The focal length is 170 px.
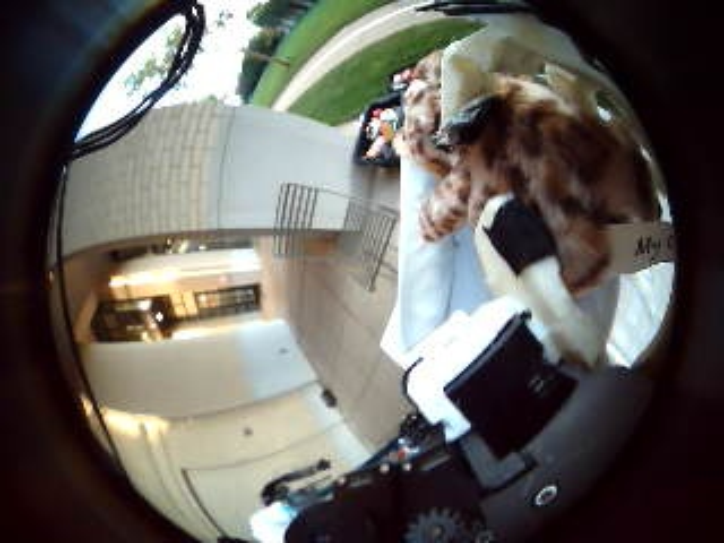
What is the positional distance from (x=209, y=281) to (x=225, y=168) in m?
5.07

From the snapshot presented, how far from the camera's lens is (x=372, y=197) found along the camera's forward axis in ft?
4.75

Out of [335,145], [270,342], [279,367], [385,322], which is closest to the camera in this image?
[335,145]

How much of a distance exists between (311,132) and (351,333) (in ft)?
6.40

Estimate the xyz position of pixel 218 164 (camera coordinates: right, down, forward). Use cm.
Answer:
(-83.5, -60.4, 71.5)

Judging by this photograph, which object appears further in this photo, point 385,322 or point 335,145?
point 385,322

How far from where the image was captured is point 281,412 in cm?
209.3

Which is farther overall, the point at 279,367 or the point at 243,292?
the point at 243,292

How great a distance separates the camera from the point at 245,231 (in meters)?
1.02

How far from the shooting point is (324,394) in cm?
246.7

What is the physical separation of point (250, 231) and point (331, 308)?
1.45m

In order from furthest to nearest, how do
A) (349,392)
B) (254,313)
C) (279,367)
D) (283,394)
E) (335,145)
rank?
(254,313) > (279,367) > (283,394) > (349,392) > (335,145)

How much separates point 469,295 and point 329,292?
205.5 cm

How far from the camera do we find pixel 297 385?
2.59 m

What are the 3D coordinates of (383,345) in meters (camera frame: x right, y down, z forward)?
(0.062, 0.216, 0.450)

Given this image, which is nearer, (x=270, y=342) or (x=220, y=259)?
(x=270, y=342)

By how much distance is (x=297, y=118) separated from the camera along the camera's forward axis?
0.88 m

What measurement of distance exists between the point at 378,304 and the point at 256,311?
14.421ft

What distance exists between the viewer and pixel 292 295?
3381 millimetres

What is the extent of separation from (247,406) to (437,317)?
339.9 cm

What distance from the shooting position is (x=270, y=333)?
354.4 cm

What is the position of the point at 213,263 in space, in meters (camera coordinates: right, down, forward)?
(-4.530, -0.110, 4.275)

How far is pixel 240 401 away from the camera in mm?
1956
